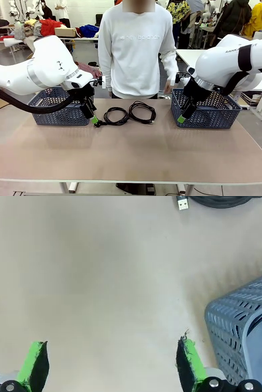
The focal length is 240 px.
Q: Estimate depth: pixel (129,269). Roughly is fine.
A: approximately 30 centimetres
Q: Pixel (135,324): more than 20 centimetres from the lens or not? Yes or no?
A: yes
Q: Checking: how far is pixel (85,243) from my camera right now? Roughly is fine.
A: approximately 30 centimetres
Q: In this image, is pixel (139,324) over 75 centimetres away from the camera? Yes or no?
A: no
